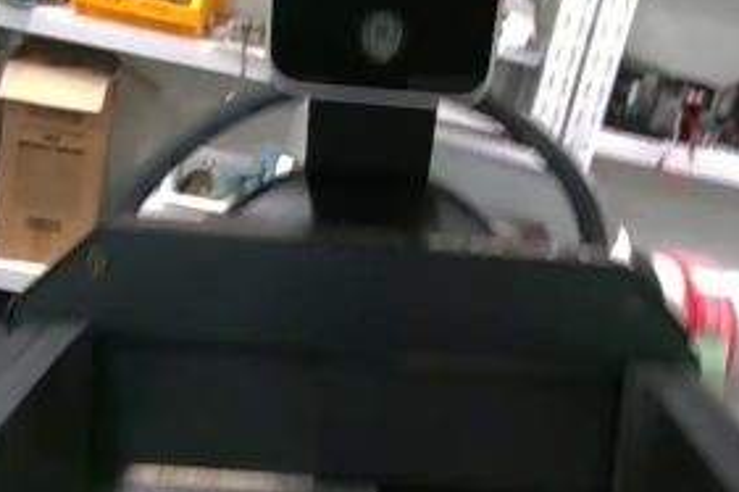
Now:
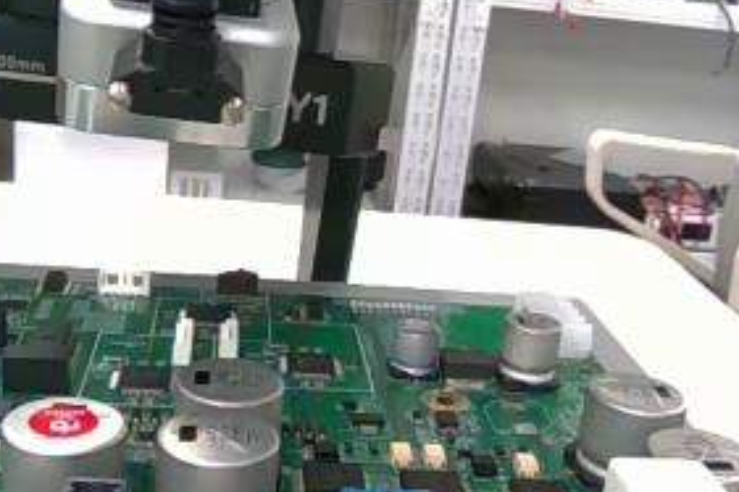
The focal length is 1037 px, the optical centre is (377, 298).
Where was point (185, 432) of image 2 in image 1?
out of view
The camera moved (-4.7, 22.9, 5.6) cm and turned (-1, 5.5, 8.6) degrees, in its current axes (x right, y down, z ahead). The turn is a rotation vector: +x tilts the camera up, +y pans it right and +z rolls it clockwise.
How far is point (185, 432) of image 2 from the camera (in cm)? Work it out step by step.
In image 1: out of view, so can't triangulate
Depth by eye ≈ 16.6 cm
